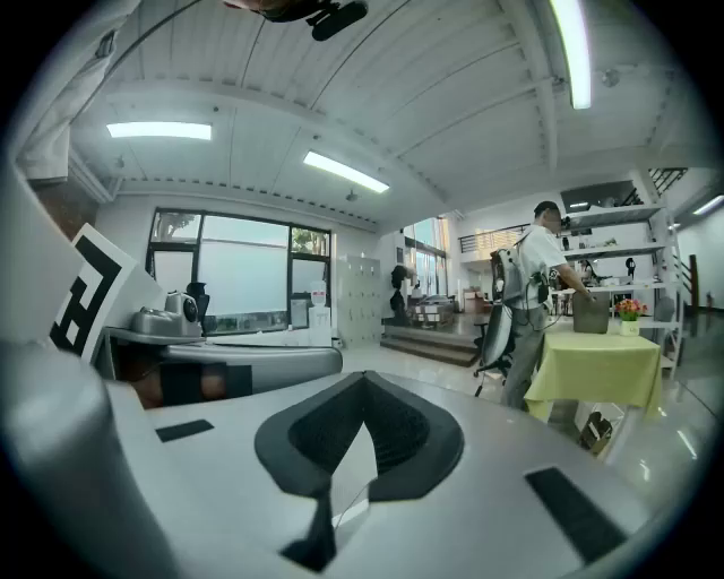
| lens-to-spot at x=381, y=157 distance | 1.78 m |
| camera-to-spot at x=324, y=192 distance | 2.75 m |
| the spot at x=223, y=286 depth (from camera) | 2.47 m |
| distance camera to the spot at x=491, y=175 | 2.07 m |
| range the spot at x=405, y=268 to the spot at x=491, y=175 | 2.81 m |
| nearer the camera, the spot at x=405, y=268 or the spot at x=465, y=386 | The spot at x=465, y=386 |
| the spot at x=324, y=192 to the spot at x=412, y=174 straight line | 1.52 m |
